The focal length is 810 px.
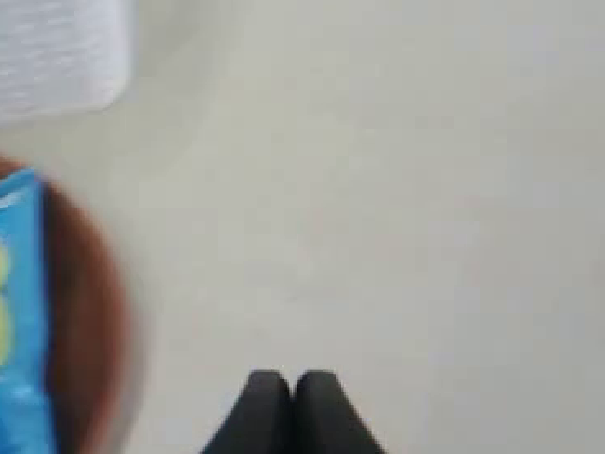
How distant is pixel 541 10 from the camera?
0.33m

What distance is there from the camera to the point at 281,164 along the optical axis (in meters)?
0.30

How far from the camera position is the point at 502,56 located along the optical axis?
319 mm

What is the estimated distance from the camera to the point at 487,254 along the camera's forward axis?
0.959 ft

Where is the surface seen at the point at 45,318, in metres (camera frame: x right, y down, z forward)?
(-0.080, 0.029, 0.249)

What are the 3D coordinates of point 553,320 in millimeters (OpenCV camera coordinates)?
(87, 32, 285)

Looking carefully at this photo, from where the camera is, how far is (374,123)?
1.010 ft

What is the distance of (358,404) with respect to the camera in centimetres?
27.3

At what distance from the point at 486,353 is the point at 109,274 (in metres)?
0.13

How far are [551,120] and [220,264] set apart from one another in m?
0.14

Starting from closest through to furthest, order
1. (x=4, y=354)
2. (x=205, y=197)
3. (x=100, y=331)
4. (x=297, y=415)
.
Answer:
(x=297, y=415) < (x=4, y=354) < (x=100, y=331) < (x=205, y=197)

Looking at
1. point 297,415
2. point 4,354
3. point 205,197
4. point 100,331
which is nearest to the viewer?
point 297,415

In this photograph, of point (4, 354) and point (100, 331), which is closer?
point (4, 354)

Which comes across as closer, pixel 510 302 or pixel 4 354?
pixel 4 354

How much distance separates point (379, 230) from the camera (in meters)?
0.29

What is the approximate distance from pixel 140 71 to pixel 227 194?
6.2 cm

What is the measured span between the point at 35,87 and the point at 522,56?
0.603 ft

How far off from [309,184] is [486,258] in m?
0.07

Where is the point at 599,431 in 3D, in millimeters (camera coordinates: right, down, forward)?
(98, 68, 273)

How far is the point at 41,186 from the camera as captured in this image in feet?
0.90

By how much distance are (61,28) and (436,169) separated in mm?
142

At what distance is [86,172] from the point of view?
0.30 m
